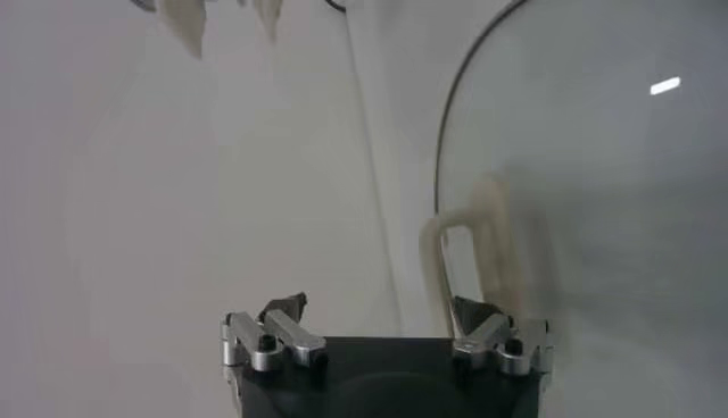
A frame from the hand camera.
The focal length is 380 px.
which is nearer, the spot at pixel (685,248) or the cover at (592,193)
spot at pixel (685,248)
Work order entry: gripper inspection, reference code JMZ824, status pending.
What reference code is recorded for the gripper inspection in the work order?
JMZ824
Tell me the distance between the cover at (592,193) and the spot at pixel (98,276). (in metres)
0.613
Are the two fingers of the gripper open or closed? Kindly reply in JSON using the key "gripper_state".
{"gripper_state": "open"}
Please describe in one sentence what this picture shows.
A black and silver two-fingered gripper is seen at the bottom edge, facing a pale surface and a greyish, glossy object with a curved dark rim and a beige handle-like loop.
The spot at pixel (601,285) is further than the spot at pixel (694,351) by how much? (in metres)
0.039
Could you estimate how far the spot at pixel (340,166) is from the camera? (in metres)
0.590
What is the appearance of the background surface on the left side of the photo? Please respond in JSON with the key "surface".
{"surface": "plain, pale off-white"}
